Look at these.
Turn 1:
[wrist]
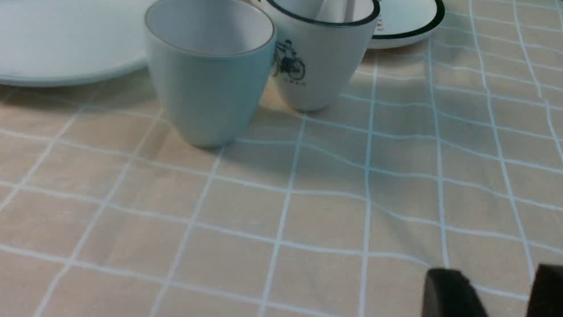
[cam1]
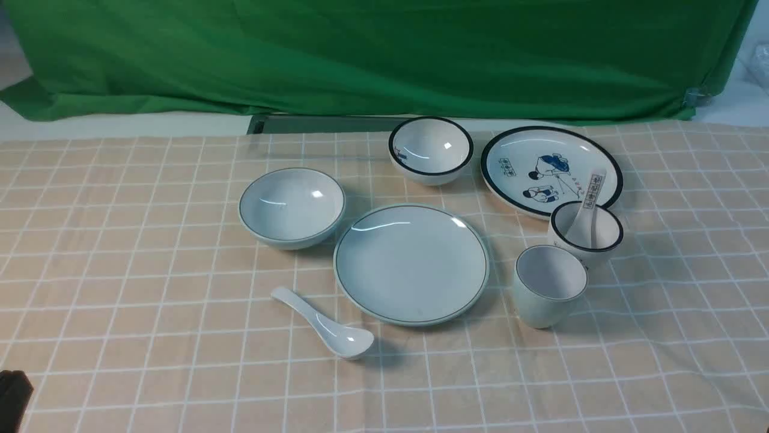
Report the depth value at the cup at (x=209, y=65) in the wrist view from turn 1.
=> approximately 276 millimeters
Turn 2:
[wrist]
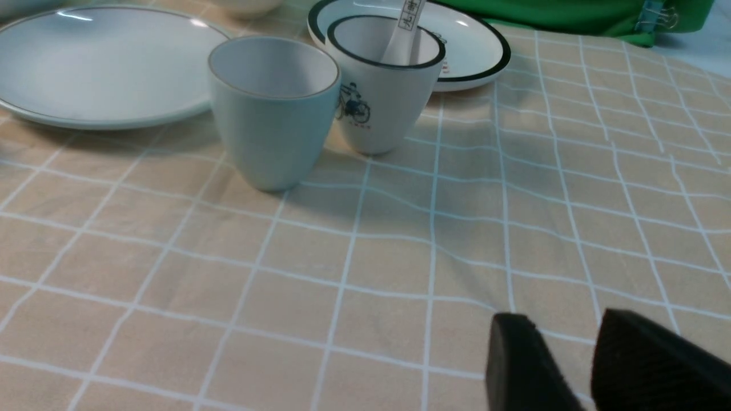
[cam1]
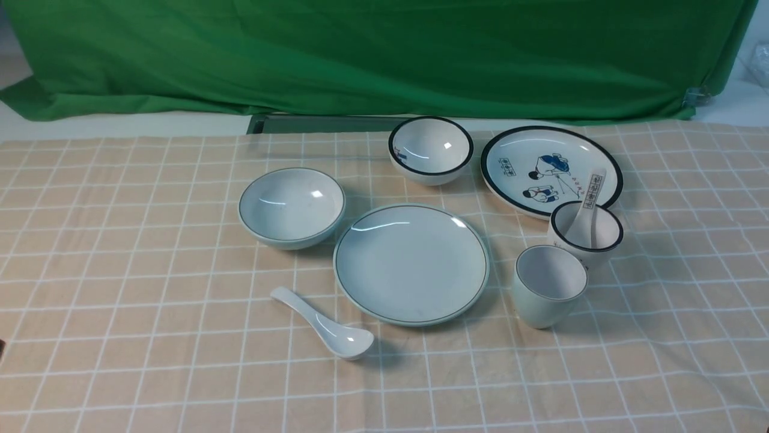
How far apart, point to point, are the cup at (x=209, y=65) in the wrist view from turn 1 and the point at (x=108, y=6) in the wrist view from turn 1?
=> approximately 209 millimeters
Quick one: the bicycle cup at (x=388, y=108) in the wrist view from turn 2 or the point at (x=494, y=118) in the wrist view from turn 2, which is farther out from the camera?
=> the point at (x=494, y=118) in the wrist view from turn 2
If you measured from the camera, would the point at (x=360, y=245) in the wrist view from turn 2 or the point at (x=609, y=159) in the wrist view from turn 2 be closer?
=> the point at (x=360, y=245) in the wrist view from turn 2
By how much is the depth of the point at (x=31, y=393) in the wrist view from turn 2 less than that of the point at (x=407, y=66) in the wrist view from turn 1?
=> 229 millimeters
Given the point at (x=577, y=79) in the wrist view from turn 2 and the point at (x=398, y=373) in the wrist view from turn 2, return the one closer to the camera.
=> the point at (x=398, y=373) in the wrist view from turn 2
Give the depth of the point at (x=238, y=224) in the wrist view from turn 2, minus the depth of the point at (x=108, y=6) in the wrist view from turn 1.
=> -137 millimeters
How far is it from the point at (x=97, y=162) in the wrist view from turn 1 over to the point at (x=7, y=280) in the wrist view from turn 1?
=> approximately 87 millimeters
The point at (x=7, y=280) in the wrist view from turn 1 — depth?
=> approximately 246 millimeters
